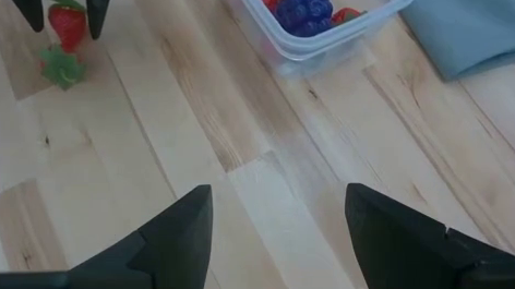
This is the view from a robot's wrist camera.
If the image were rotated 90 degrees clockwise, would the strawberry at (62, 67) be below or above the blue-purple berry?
above
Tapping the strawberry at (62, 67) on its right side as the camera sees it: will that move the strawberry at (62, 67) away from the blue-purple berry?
yes
